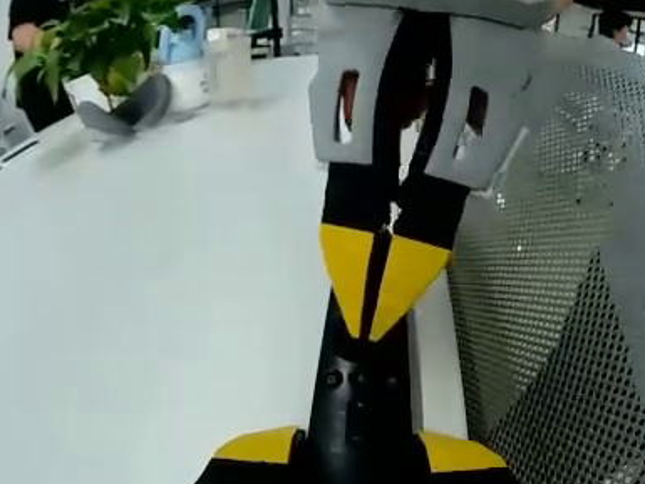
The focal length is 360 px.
The white table at column 94, row 329 lies at roughly 17.6 cm from the camera.
The surface at column 94, row 295 and the potted plant at column 101, row 34 are 49.9 cm apart.
As the crow flies, the slim black remote control at column 354, row 401 to the white table at column 94, row 329 is 16.0 cm.
The distance separating the bottle at column 225, row 59 and the surface at column 168, row 116 is roughly 14.1 cm.
Relative to the camera, the slim black remote control at column 354, row 401 sits at a depth of 11.7 cm.
The distance separating the surface at column 156, row 213 and the surface at column 154, row 168 is roughly 12.0 cm.
